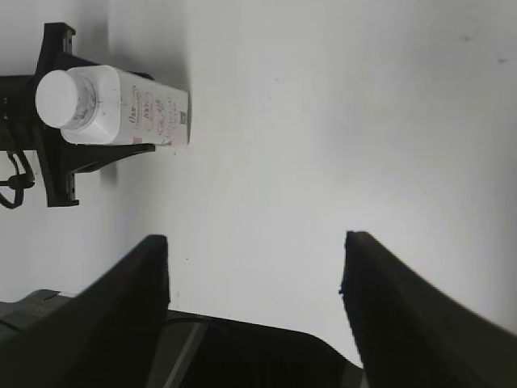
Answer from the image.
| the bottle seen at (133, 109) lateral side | left |
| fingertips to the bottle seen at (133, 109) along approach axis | 19.1 centimetres |
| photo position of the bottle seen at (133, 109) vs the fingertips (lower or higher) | higher |
